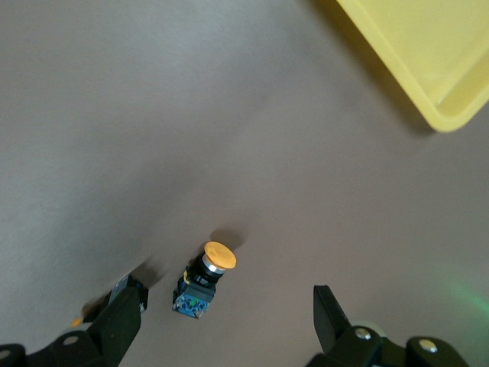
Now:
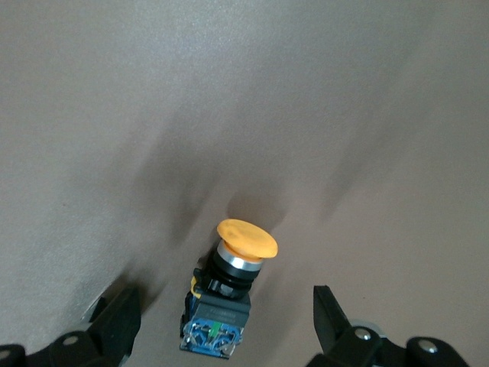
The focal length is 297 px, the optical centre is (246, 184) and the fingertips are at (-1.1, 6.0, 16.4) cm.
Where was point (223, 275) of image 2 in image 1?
[203, 273]
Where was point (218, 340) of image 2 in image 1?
[194, 308]
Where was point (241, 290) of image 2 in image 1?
[212, 283]
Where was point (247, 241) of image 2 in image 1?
[219, 258]
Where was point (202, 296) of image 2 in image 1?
[190, 283]
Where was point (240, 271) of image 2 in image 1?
[213, 272]
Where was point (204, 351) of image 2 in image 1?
[185, 312]
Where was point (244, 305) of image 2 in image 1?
[212, 291]
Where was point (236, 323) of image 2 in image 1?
[206, 299]
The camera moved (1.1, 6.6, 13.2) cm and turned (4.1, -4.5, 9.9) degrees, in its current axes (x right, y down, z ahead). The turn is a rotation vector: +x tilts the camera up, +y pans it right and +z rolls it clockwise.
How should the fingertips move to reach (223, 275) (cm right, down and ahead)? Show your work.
Match in image 1: (203, 273)
Lens distortion: small
With the camera's turn undone = (203, 273) rotated by (-4.1, 4.5, -9.9) degrees = (244, 300)
Parallax in y = 300 - 275 = 25 px
Pixels from centre = 300 - 184 = 116 px
Depth = (focal length · move down - pixels from centre · move ahead) / parallax = (297 · 6.6 - 116 · 13.2) / 25 = (1960.2 - 1531.2) / 25 = 429 / 25 = 17.2 cm
Right of the camera = (x - centre x) · depth / focal length = (223 - 246) · 17.2 / 297 = -1.3 cm
Down from the camera = (y - centre y) · depth / focal length = (275 - 184) · 17.2 / 297 = 5.3 cm
From the fingertips = (right, down, depth) - fingertips = (-1.3, 5.3, 17.2) - (-1.1, 6.0, 16.4) = (-0.2, -0.7, 0.8) cm
Between the fingers? maybe
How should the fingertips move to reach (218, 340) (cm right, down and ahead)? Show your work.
Match in image 1: (194, 308)
Lens distortion: small
With the camera's turn undone = (194, 308) rotated by (-4.1, 4.5, -9.9) degrees = (241, 338)
Parallax in x = 241 - 218 = 23 px
Pixels from centre = 241 - 246 = -5 px
Depth = (focal length · move right - pixels from centre · move ahead) / parallax = (297 · 1.1 - (-5) · 13.2) / 23 = (326.7 - (-66)) / 23 = 392.7 / 23 = 17.1 cm
Right of the camera = (x - centre x) · depth / focal length = (218 - 246) · 17.1 / 297 = -1.6 cm
Down from the camera = (y - centre y) · depth / focal length = (340 - 184) · 17.1 / 297 = 9.0 cm
From the fingertips = (right, down, depth) - fingertips = (-1.6, 9.0, 17.1) - (-1.1, 6.0, 16.4) = (-0.5, 3.0, 0.7) cm
Between the fingers? no
